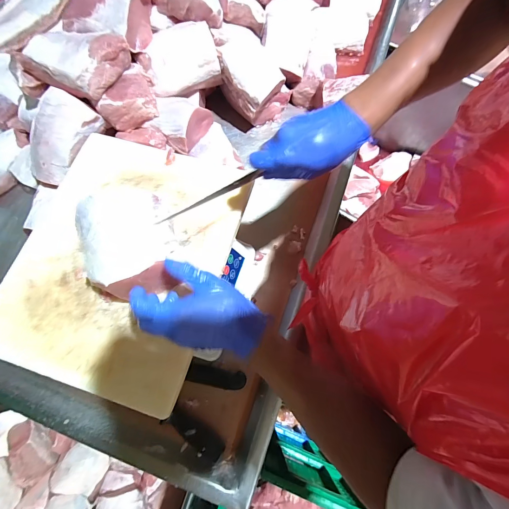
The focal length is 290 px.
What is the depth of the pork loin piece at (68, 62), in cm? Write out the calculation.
Edge pixels: (18, 58), (131, 58)
Real size ≈ 21.9 cm
Size in the image = 131 - 18 = 113 px
Depth = focal length × real size / size in the image = 290 × 21.9 / 113 = 56.2 cm
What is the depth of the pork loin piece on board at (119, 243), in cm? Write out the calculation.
Edge pixels: (125, 186), (125, 301)
Real size ≈ 16.1 cm
Size in the image = 301 - 186 = 115 px
Depth = focal length × real size / size in the image = 290 × 16.1 / 115 = 40.6 cm
